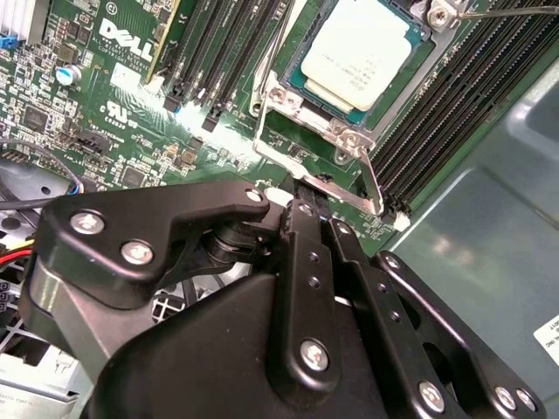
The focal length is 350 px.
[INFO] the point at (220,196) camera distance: 0.10 metres.
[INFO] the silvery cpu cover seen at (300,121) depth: 0.18 metres.
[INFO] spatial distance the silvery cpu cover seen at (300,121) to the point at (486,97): 0.10 metres.
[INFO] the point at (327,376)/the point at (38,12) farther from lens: The point at (38,12).
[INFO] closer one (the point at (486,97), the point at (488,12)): The point at (488,12).
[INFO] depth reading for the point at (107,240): 0.07 metres.
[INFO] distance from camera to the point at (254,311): 0.08 metres.
